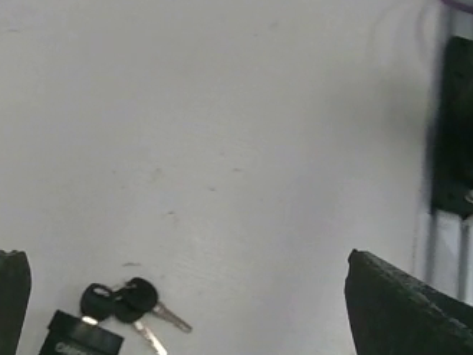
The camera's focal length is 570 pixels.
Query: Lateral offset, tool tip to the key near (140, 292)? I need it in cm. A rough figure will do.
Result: 4cm left to line up with the key near (140, 292).
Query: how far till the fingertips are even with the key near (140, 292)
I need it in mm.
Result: Approx. 147mm.
